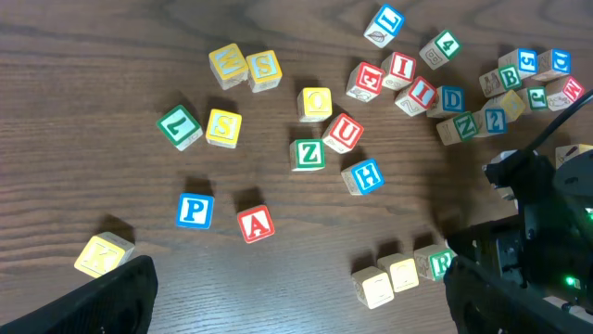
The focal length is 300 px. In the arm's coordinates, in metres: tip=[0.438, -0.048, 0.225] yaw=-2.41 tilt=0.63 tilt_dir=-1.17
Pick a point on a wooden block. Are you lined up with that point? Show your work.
Wooden block: at (229, 68)
Spot straight below the gripper: (248, 229)
Offset right in the picture: about -0.025 m
Offset up in the picture: about 0.157 m
Picture right, in the arm's axes = (cos(yaw), sin(yaw)) = (cos(-2.41), sin(-2.41)) = (-0.744, -0.668)
Picture up, in the arm's axes = (-sin(yaw), cos(yaw)) = (0.668, -0.744)
Move = offset right * picture right + offset up * picture up = -0.025 * (-0.744, -0.668) + 0.157 * (0.668, -0.744) = (0.123, -0.100) m
New position = tip + move = (0.438, -0.048) + (0.123, -0.100) = (0.561, -0.148) m
Length of the move = sqrt(0.123^2 + (-0.100)^2) = 0.159 m
Lined up (within 0.02 m)? 0.159 >= 0.02, so no
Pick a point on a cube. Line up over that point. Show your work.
Cube: at (107, 250)
Spot straight below the gripper: (248, 229)
Offset right in the picture: about -0.120 m
Offset up in the picture: about -0.019 m
Picture right, in the arm's axes = (cos(yaw), sin(yaw)) = (cos(-2.41), sin(-2.41)) = (-0.744, -0.668)
Picture up, in the arm's axes = (-sin(yaw), cos(yaw)) = (0.668, -0.744)
Move = offset right * picture right + offset up * picture up = -0.120 * (-0.744, -0.668) + (-0.019) * (0.668, -0.744) = (0.077, 0.094) m
New position = tip + move = (0.438, -0.048) + (0.077, 0.094) = (0.515, 0.046) m
Length of the move = sqrt(0.077^2 + 0.094^2) = 0.122 m
Lined up before the move (within 0.02 m)? 0.122 >= 0.02, so no
